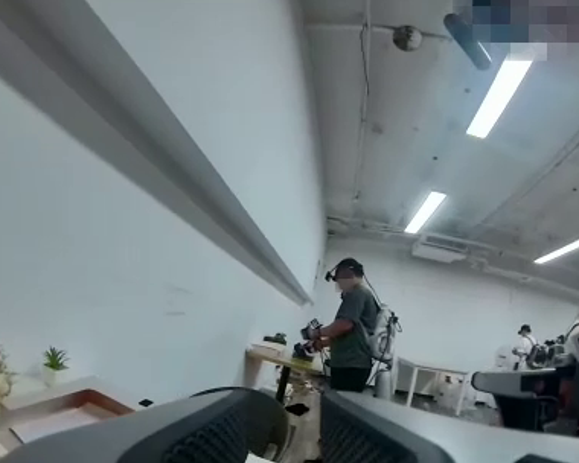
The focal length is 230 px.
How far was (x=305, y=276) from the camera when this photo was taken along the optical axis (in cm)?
296.5

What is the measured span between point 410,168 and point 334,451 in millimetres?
3550

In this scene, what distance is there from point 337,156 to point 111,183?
2.792 meters

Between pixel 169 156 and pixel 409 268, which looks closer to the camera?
pixel 169 156

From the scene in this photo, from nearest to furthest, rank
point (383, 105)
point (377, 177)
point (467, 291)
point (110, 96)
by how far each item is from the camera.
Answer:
point (110, 96) → point (383, 105) → point (377, 177) → point (467, 291)

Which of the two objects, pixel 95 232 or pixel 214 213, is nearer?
pixel 95 232

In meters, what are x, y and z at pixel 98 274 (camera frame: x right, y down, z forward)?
(-0.528, 0.096, 0.519)

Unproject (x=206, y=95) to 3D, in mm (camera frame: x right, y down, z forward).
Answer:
(-256, -441, 684)

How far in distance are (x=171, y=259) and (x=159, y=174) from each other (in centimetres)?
31.6

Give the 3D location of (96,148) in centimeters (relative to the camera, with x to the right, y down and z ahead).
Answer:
(-49.3, -24.0, 50.0)

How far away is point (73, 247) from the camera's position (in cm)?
45.1

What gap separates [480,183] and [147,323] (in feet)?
13.288

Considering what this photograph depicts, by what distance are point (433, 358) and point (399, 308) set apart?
122.4 centimetres

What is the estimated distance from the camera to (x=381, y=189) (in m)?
3.622

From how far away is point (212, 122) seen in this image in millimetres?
738

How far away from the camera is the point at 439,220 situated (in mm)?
3962

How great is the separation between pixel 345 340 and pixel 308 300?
251.3 centimetres

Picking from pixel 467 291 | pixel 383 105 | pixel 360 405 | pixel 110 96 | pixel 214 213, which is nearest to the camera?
pixel 360 405

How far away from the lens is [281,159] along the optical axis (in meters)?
1.462

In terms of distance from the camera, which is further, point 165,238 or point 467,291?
point 467,291

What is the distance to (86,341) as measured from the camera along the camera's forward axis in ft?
1.497

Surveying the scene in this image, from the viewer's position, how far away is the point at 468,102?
6.353ft

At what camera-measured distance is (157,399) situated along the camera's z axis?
0.694 metres
